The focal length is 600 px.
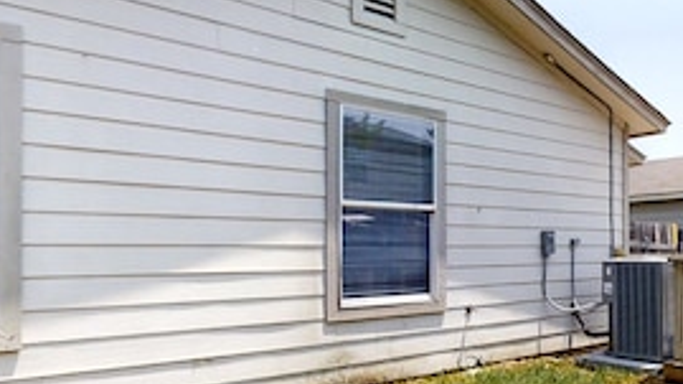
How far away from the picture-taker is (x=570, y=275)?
6593mm

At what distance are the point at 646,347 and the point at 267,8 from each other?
4.64m

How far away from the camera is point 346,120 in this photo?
17.6 ft

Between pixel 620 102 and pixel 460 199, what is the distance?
2.83 metres

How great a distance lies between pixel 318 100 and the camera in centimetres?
523

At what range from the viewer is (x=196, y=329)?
4.65 meters

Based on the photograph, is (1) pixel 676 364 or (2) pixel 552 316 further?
(2) pixel 552 316

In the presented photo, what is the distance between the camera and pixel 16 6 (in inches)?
172

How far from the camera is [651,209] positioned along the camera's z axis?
16163 mm

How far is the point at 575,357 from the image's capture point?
6.29 meters

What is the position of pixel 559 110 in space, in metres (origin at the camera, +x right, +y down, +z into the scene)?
(2.61, -0.97, 6.72)

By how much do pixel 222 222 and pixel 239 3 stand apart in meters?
1.69

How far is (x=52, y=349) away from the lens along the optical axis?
13.9 feet

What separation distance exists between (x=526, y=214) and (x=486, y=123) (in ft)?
3.62

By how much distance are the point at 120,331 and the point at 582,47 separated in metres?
5.26

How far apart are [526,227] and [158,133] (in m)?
3.66

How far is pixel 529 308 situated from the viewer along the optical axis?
6197 millimetres

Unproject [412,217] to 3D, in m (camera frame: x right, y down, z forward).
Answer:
(0.72, 0.24, 5.57)

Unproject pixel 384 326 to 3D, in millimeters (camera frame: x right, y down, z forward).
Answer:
(440, 1201, 5314)

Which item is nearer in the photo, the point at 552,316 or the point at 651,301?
the point at 651,301

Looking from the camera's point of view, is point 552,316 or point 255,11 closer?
point 255,11
